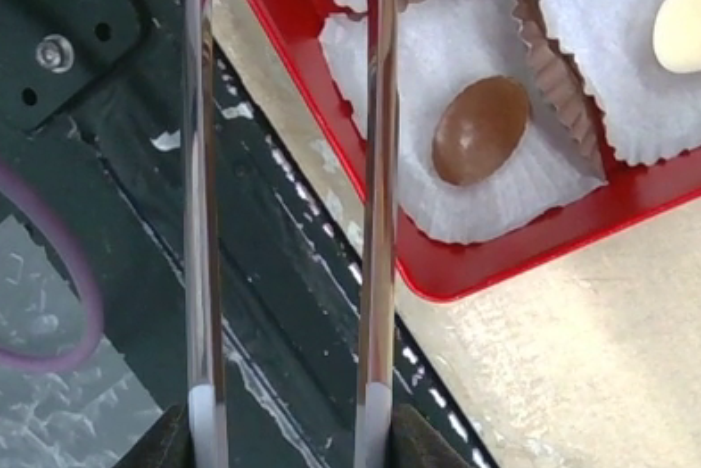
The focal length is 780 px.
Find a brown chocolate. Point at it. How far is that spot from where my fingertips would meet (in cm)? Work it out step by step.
Where the fingertips would meet: pixel (293, 417), depth ≈ 15.0 cm
Brown chocolate: pixel (484, 120), depth ≈ 23.5 cm
Forward = object depth − fingertip depth = 23.5 − 15.0 = 8.5 cm
Right of the fingertips ≈ 5.7 cm
Down from the fingertips ≈ -8.1 cm
Distance = √(forward² + right² + down²) = √(8.5² + 5.7² + (-8.1)²) = 13.1 cm
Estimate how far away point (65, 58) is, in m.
0.273
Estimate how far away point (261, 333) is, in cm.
30.8
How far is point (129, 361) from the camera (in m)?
0.328
